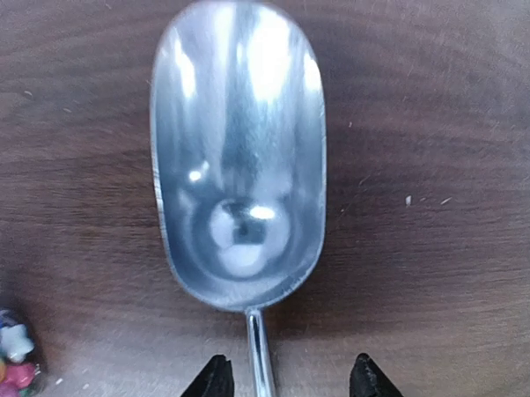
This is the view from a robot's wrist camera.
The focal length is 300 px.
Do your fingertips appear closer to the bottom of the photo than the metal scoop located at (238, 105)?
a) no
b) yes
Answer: b
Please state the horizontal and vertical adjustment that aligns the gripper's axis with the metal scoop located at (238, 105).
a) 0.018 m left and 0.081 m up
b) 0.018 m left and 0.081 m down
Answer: a
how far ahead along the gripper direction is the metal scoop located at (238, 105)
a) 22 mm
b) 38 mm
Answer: b
